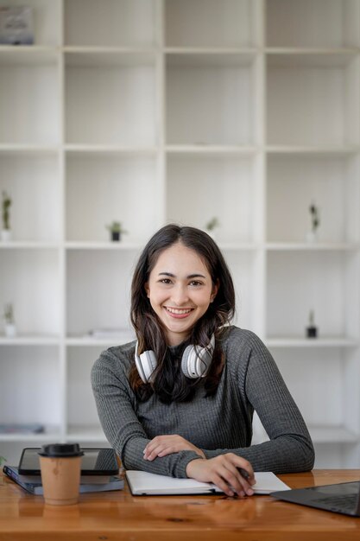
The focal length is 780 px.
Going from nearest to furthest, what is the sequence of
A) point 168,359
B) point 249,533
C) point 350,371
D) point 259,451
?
point 249,533 < point 259,451 < point 168,359 < point 350,371

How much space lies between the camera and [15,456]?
4035 millimetres

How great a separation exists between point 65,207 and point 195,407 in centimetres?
201

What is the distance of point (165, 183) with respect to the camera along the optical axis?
3.82 meters

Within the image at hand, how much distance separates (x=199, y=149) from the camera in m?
3.80

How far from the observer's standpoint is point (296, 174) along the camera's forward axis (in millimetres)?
4168

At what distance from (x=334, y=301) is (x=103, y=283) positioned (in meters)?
1.24

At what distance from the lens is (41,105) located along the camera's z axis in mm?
4082

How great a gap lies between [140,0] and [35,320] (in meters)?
1.77

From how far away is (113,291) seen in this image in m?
4.11

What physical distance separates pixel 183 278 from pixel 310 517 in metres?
0.90

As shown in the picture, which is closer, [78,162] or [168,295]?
[168,295]

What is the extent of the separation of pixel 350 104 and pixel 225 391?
2.42 meters

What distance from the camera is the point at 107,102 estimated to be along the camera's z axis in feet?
13.5

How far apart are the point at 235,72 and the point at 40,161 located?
1.14 metres

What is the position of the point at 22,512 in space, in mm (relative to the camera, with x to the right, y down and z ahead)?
(-276, 422, 1354)

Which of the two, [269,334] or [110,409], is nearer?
[110,409]

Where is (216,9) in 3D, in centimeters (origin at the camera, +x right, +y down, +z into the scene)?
(19, -138, 411)

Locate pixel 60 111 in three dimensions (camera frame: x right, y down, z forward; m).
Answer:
(-0.58, -0.78, 3.79)

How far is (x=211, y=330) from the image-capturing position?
2182 mm

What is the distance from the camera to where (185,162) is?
413 centimetres

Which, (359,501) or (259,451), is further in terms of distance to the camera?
(259,451)

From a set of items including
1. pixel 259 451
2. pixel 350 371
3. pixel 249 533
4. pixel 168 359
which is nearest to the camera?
pixel 249 533
